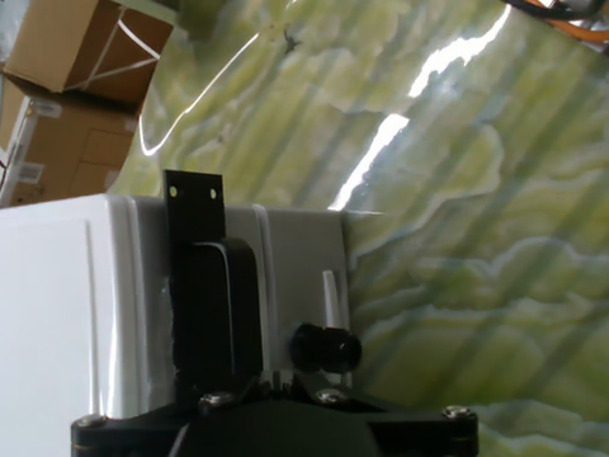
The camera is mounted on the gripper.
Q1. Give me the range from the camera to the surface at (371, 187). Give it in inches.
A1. It's 15.7 in away.

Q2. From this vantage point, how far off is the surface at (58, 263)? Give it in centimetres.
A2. About 26.2 cm from the camera.

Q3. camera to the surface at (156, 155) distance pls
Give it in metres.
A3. 0.516 m.

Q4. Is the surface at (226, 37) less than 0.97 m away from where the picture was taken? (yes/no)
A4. Yes

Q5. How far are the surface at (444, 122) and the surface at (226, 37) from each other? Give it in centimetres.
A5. I get 20.0 cm.

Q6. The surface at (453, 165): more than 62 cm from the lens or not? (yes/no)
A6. No

